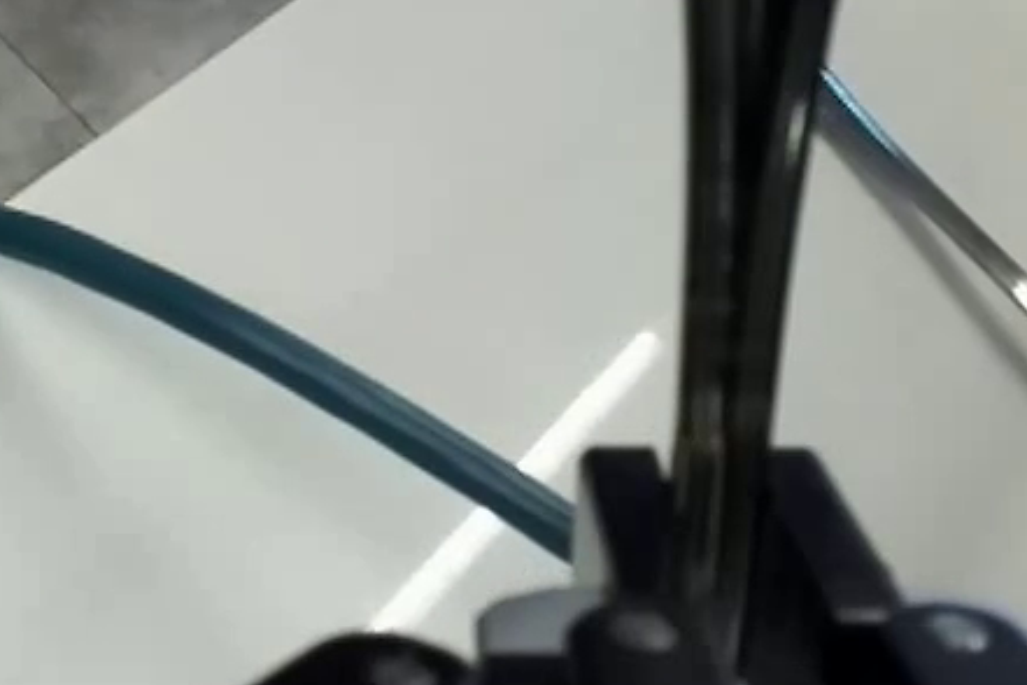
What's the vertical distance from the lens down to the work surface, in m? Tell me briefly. The camera is at 0.27 m.
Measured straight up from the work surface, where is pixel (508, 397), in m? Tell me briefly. It's 0.00 m up.
